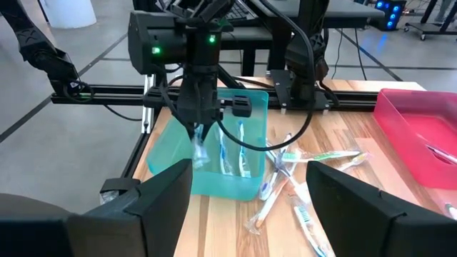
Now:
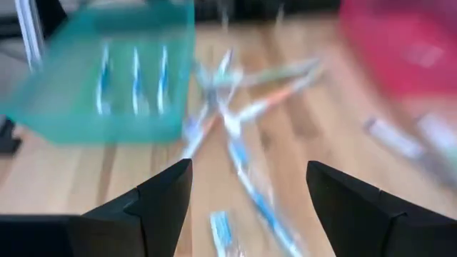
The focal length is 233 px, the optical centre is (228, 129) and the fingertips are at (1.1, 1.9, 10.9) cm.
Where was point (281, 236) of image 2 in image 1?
out of view
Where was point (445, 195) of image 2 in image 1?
out of view
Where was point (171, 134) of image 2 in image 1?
[250, 194]
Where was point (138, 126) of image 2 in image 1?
[225, 183]
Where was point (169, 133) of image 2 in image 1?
[249, 192]
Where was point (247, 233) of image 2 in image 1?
out of view
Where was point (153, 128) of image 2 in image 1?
[237, 187]
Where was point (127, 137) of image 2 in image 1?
[218, 191]
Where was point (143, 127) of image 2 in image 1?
[230, 184]
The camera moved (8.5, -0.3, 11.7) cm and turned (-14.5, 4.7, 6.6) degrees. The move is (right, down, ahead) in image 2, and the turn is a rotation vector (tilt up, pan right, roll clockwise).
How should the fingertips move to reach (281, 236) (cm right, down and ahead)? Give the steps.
In image 1: out of view, so can't triangulate
Estimated depth ≈ 22.2 cm
Right of the camera ≈ 5.2 cm
Down from the camera ≈ 10.2 cm
Offset = (right, down, depth) − fingertips = (5.2, 10.2, 22.2) − (1.1, 1.9, 10.9) = (4.1, 8.3, 11.3) cm
If I closed now, would that point be between the fingertips? no
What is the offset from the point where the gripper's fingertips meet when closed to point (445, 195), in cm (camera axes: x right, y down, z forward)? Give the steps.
In image 1: out of view, so can't triangulate
Estimated depth ≈ 24.6 cm
Right of the camera ≈ 23.2 cm
Down from the camera ≈ 7.1 cm
Offset = (right, down, depth) − fingertips = (23.2, 7.1, 24.6) − (1.1, 1.9, 10.9) = (22.1, 5.2, 13.7) cm
If I closed now, would that point be between the fingertips? no
